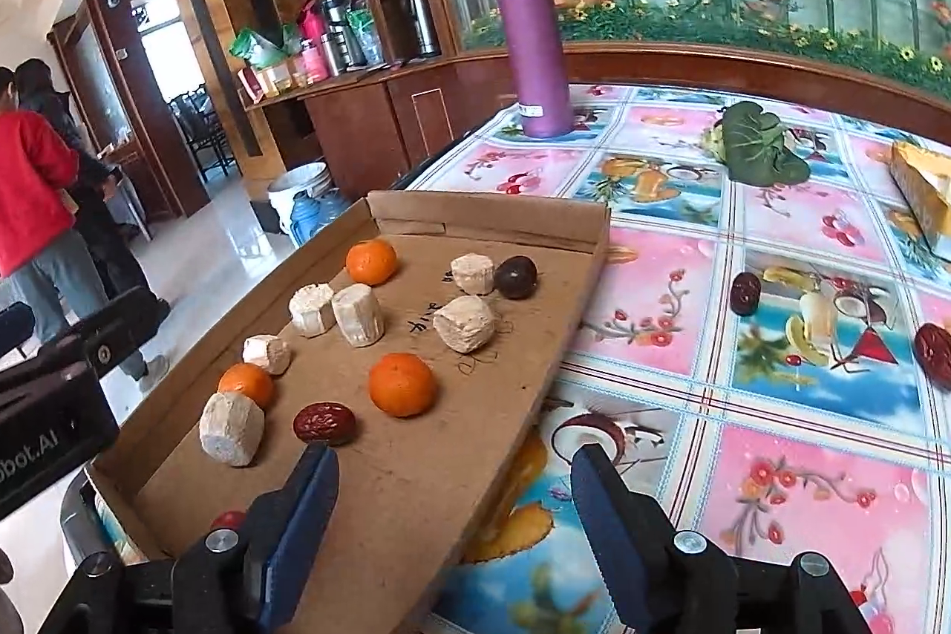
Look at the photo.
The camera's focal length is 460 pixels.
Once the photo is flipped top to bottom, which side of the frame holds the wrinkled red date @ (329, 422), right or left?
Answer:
left
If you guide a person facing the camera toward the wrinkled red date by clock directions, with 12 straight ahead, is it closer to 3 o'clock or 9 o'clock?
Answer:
3 o'clock
